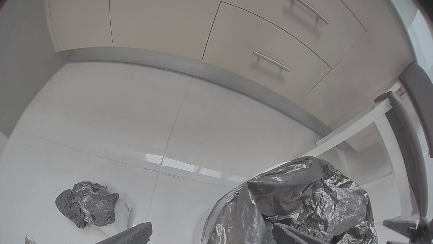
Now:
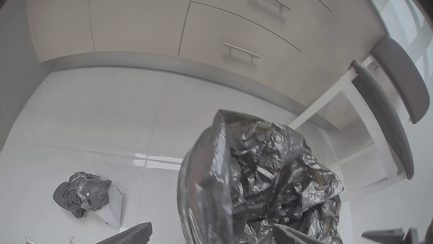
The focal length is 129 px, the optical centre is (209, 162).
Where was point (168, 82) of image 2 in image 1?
[189, 86]
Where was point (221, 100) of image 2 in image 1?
[243, 112]
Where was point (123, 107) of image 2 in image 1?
[138, 110]
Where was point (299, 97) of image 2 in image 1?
[324, 116]
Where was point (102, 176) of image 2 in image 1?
[109, 186]
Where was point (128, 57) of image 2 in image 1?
[148, 56]
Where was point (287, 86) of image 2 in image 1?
[312, 104]
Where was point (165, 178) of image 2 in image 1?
[177, 195]
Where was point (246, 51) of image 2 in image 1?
[277, 63]
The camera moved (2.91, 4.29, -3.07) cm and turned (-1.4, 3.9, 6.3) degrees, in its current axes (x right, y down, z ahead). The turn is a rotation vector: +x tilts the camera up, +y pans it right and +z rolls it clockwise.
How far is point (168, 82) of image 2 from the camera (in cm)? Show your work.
Match in image 1: (189, 86)
Lens distortion: too large to triangulate
Depth by eye ≈ 49.8 cm
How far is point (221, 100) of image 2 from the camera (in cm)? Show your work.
Match in image 1: (243, 112)
Lens distortion: small
Without the rotation = (243, 112) rotated by (1.4, -3.9, -6.3) degrees = (228, 106)
Parallax in x = 228 − 221 = 7 px, too small to triangulate
Depth by eye ≈ 54.8 cm
